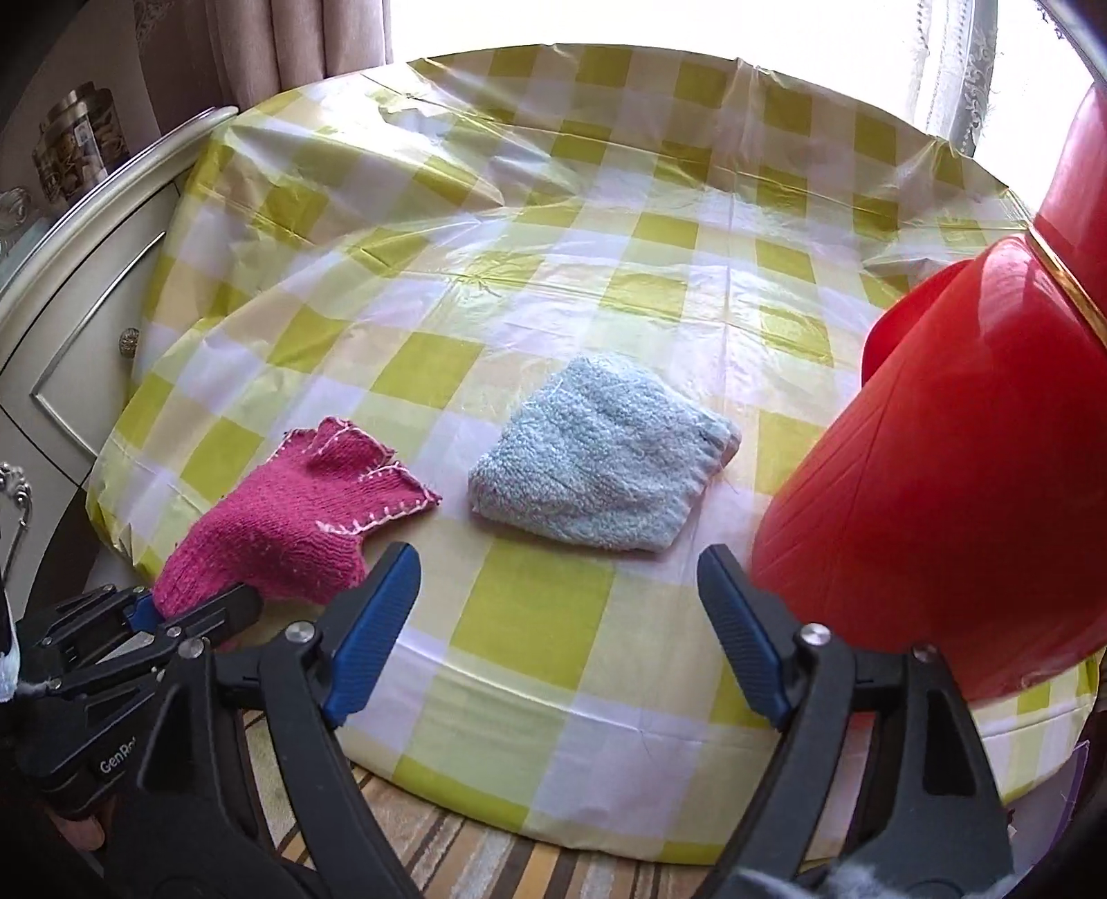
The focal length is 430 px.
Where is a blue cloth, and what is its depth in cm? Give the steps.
Position in the image: (599, 460)
Opposite edges: (517, 407), (684, 524)
Apparent span = sqrt((684 - 517)**2 + (524 - 407)**2) = 204 px
Actual span ~ 9.0 cm
Depth = focal length * actual span / apparent span = 430 * 9.0 / 204 = 19.0 cm
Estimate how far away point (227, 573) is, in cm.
12.8
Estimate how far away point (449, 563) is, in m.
0.177
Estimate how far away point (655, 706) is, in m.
0.138
